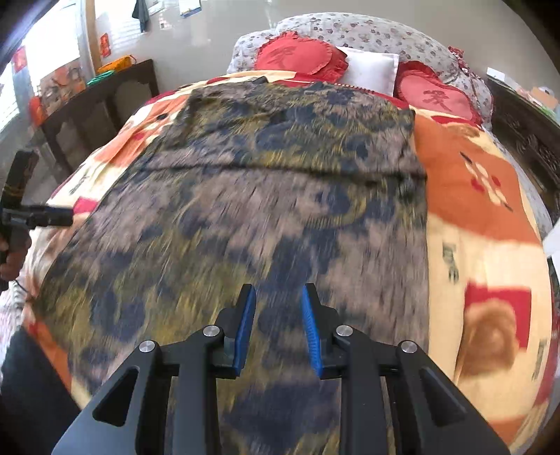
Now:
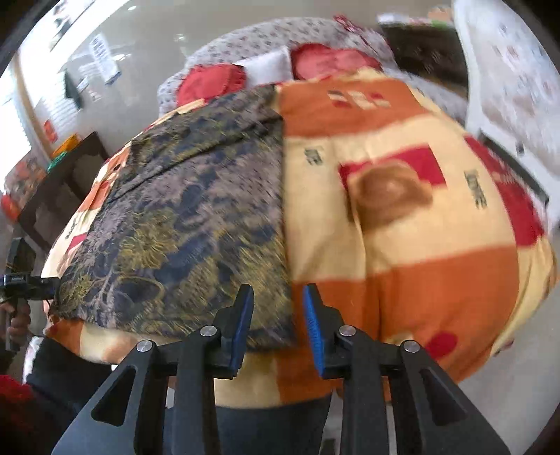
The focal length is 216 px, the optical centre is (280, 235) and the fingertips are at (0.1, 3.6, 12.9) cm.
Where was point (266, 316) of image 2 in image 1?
out of view
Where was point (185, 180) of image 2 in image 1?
[278, 217]
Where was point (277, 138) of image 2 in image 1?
[423, 214]
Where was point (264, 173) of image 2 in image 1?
[408, 279]
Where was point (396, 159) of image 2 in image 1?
[506, 300]
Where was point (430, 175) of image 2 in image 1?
[522, 333]
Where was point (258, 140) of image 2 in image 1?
[400, 202]
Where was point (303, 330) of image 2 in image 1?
out of view
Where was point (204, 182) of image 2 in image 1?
[318, 250]
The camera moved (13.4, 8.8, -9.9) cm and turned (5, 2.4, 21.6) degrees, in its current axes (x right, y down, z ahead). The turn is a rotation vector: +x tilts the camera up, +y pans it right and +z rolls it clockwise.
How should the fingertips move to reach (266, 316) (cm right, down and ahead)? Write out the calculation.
In image 1: out of view, so can't triangulate
Depth ≈ 13.5 cm
Right of the camera ≈ -0.9 cm
Down from the camera ≈ 5.3 cm
From the fingertips = (right, down, depth) − fingertips = (-0.9, 5.3, 13.5) − (0.1, 3.6, 12.9) = (-1.0, 1.7, 0.6) cm
Between the fingers? maybe
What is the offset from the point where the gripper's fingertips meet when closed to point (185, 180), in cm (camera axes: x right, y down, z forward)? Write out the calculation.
In image 1: (278, 217)
Lens distortion: too large to triangulate
Depth ≈ 30.2 cm
Right of the camera ≈ -14.7 cm
Down from the camera ≈ -8.5 cm
From the fingertips = (right, down, depth) − fingertips = (-14.7, -8.5, 30.2) − (0.1, 3.6, 12.9) = (-14.8, -12.1, 17.3) cm
Between the fingers? no
